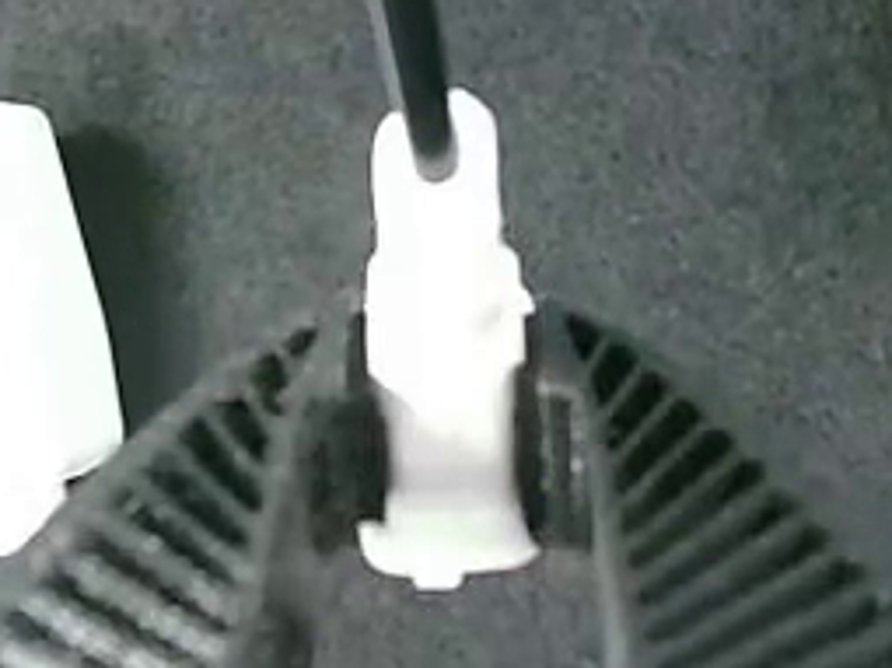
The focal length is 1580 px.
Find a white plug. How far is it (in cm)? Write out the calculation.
Location: (446, 253)
Endpoints: (369, 340), (523, 338)
Size in pixels = √((523 - 369)² + (340 - 338)²) = 154 px
Real size ≈ 1.2 cm
Depth = focal length × real size / size in pixels = 1580 × 1.2 / 154 = 12.3 cm
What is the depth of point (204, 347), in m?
0.204
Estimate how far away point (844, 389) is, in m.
0.178
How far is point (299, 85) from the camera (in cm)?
20.7
